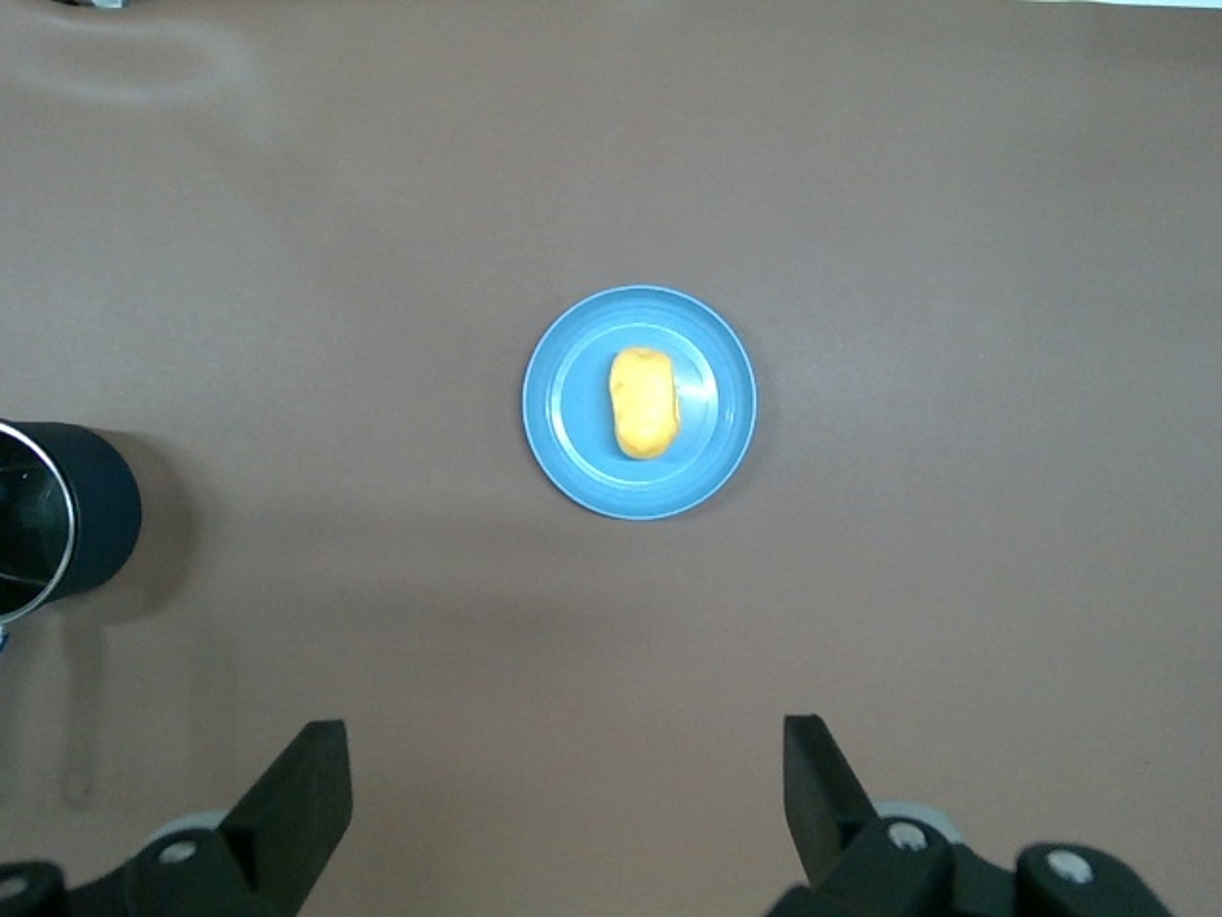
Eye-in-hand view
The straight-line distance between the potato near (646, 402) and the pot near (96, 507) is 46.7 centimeters.
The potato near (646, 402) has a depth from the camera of 59.4 centimeters.
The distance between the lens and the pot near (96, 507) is 61.1 centimeters.
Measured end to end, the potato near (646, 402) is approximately 8.9 centimeters.
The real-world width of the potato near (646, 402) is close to 5.4 centimeters.
